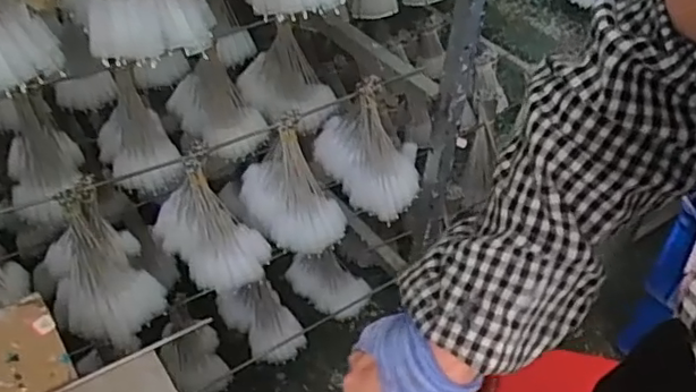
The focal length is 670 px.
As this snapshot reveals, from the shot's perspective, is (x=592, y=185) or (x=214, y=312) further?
(x=214, y=312)

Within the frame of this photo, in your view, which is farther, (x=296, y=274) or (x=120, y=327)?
(x=296, y=274)

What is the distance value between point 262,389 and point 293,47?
0.690 m

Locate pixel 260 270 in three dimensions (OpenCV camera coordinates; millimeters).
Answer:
(-123, 104, 942)

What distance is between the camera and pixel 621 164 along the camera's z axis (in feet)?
1.302

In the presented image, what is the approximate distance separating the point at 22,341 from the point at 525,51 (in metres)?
2.115

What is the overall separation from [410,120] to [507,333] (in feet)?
4.014

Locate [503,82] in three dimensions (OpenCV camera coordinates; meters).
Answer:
(0.504, -0.368, 2.177)

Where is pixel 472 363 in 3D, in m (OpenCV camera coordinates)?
(0.078, 0.105, 0.422)

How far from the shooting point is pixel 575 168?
402 mm

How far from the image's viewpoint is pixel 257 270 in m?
0.940

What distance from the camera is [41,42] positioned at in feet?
1.837

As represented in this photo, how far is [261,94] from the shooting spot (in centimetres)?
116.7

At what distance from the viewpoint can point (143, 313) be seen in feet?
2.776

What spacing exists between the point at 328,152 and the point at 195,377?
0.460 meters

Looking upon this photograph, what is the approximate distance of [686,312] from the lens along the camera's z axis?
0.293 metres

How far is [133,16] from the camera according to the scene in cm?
58.6

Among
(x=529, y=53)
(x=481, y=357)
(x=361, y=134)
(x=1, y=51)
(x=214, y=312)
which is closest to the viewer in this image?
(x=481, y=357)

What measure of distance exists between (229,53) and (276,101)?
0.179 meters

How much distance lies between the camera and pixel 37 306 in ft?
1.920

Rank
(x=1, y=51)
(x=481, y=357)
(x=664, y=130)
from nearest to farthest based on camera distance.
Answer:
(x=664, y=130) < (x=481, y=357) < (x=1, y=51)

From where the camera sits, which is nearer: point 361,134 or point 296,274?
point 361,134

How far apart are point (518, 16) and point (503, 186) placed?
2242 mm
